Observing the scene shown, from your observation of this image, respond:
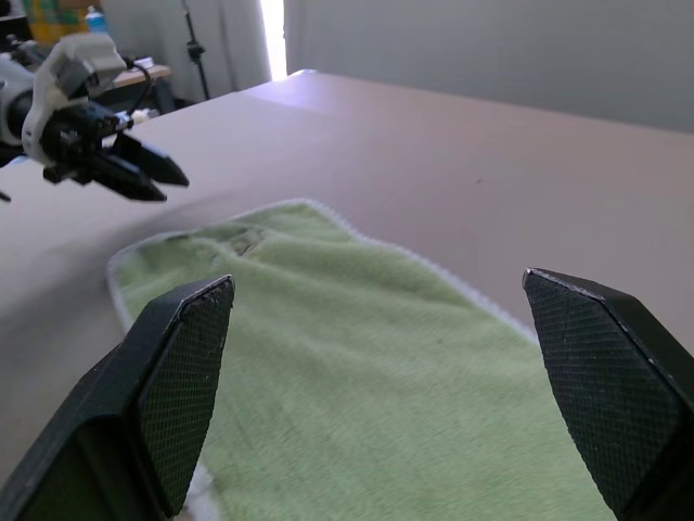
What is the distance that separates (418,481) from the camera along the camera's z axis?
0.688 ft

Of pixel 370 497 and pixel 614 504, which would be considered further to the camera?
pixel 370 497

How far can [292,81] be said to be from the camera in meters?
0.93

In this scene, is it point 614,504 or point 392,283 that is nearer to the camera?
point 614,504

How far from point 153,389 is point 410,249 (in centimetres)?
33.8

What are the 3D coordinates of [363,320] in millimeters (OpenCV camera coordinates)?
(16, 44, 308)

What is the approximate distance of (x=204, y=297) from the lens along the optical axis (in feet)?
0.27

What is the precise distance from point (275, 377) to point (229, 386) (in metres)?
0.03

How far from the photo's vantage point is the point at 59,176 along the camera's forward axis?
360mm

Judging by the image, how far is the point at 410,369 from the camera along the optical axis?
26.8 centimetres

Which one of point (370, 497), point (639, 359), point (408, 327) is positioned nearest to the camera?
point (639, 359)

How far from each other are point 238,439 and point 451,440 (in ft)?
0.39

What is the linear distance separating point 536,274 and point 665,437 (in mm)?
44

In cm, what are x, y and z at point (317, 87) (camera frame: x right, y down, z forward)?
(-4.9, -35.6, 88.5)

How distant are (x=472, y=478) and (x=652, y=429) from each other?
0.17 metres

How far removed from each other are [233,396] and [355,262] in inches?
5.75

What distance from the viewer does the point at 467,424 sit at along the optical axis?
23.3 centimetres

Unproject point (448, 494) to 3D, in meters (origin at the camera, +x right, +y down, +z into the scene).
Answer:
(0.051, 0.112, 0.203)

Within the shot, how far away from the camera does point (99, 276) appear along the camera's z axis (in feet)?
1.28

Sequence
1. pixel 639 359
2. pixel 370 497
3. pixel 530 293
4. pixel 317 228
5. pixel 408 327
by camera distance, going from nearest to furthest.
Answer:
pixel 639 359, pixel 530 293, pixel 370 497, pixel 408 327, pixel 317 228

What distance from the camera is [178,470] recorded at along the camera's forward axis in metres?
0.07

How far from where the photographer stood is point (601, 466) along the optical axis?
0.07 meters

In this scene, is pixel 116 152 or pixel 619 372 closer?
pixel 619 372
